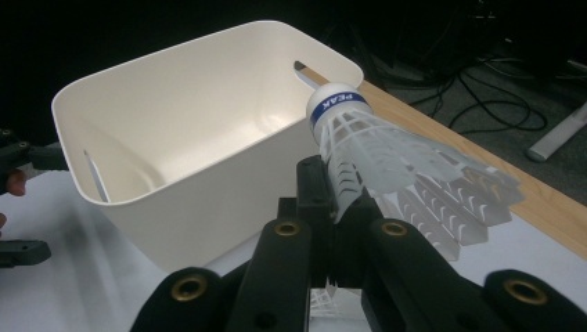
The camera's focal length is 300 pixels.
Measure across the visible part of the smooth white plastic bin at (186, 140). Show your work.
True span ≈ 22.5 cm
Opposite edges: (188, 42), (255, 233)
Span in the image = √((255 - 188)² + (233 - 42)²) = 202 px
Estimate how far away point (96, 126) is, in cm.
31.8
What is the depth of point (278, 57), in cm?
39.5
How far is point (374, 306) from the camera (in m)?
0.070
